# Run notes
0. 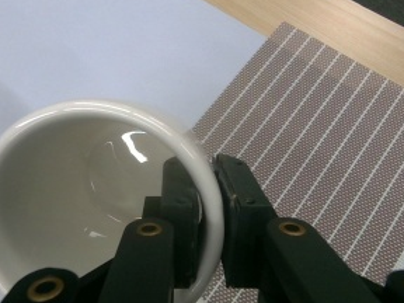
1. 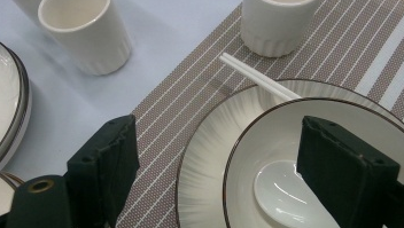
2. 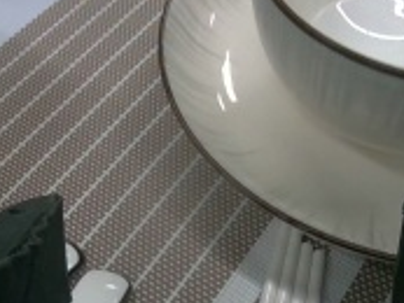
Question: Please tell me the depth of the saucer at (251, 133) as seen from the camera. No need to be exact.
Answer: The z-distance from the camera to the saucer at (251, 133) is 19 cm.

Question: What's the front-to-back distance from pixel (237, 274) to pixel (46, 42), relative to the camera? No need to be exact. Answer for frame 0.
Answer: Measured from the camera, pixel (46, 42) sits behind pixel (237, 274) by 16 cm.

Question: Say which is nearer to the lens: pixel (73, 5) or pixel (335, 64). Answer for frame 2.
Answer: Pixel (73, 5) and pixel (335, 64) differ in depth, and the closer of them is pixel (335, 64).

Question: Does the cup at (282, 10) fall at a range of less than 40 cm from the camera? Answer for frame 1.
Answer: Yes.

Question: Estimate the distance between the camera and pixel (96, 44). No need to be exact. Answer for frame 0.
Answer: The image puts pixel (96, 44) at a depth of 24 cm.

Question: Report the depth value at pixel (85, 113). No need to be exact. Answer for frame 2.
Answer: Pixel (85, 113) appears at a camera distance of 21 cm.

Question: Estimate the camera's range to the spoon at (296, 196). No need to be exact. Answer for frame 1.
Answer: As far as I can tell, the spoon at (296, 196) is 17 cm from the camera.

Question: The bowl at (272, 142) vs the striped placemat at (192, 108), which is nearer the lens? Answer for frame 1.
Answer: In the comparison between the bowl at (272, 142) and the striped placemat at (192, 108), the closer to the camera is the bowl.

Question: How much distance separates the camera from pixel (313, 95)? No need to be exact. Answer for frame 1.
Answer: Pixel (313, 95) has a depth from the camera of 21 cm.

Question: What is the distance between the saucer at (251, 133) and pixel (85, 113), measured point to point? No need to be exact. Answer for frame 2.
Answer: The real-world distance between the saucer at (251, 133) and pixel (85, 113) is approximately 7 cm.

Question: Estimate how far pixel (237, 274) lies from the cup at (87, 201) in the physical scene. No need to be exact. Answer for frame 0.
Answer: distance from the cup at (87, 201) to pixel (237, 274) is roughly 9 cm

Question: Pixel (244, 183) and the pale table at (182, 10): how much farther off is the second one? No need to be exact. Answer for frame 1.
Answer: The pale table at (182, 10) sits deeper in the scene than pixel (244, 183), by 12 cm.

